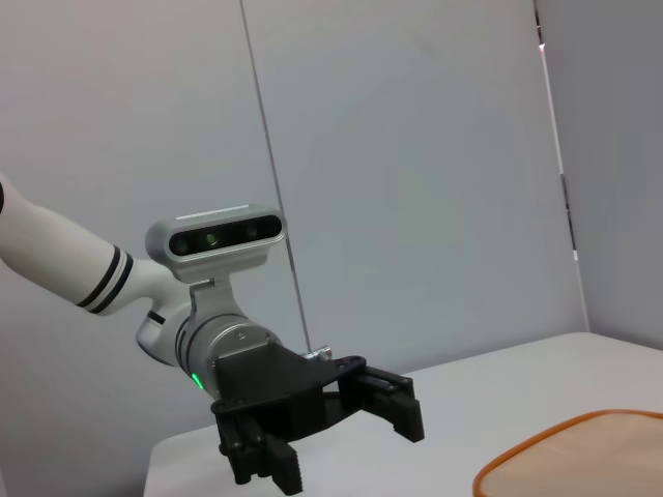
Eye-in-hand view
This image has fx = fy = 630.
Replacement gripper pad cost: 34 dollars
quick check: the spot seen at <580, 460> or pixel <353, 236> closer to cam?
the spot seen at <580, 460>
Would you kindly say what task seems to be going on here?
A robot arm is held over a mostly empty table, but no specific task is clear.
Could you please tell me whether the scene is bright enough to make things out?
Yes, the scene is evenly lit and things are easy to make out.
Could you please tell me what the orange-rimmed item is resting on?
The white table
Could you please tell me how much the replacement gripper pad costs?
34 dollars
